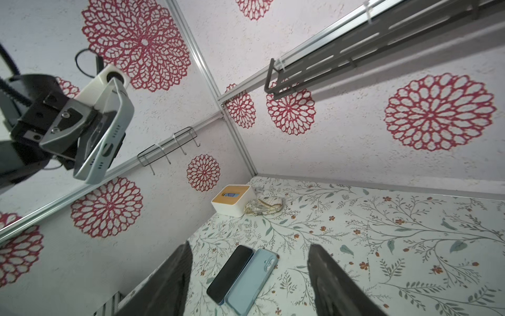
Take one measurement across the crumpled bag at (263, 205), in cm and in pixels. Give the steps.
True size: about 15.3 cm
Edges: (244, 206), (284, 204)
Size in the image = sqrt((284 - 244)^2 + (206 - 204)^2) = 40 px
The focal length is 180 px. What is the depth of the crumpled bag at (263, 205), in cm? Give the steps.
Distance = focal length * true size / size in the image = 180 * 15.3 / 40 = 68.8 cm
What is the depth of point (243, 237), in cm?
59.0
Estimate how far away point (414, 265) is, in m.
0.32
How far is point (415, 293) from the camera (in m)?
0.29
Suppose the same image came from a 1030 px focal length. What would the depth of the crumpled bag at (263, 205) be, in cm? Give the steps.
Distance = focal length * true size / size in the image = 1030 * 15.3 / 40 = 394.0 cm
